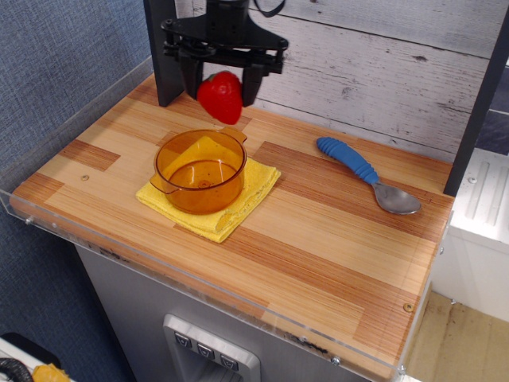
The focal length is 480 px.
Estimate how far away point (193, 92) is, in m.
0.428
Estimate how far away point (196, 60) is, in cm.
39.6
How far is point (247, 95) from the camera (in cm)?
42.1
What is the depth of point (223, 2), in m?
0.342
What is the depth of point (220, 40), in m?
0.380
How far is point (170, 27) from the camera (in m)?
0.386
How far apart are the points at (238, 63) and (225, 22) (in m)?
0.044
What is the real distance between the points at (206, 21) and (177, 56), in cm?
5.0
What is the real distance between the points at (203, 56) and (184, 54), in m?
0.017
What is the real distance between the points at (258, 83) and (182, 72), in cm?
6.4
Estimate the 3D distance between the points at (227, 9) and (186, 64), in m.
0.064
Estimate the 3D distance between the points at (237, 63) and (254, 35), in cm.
2.7
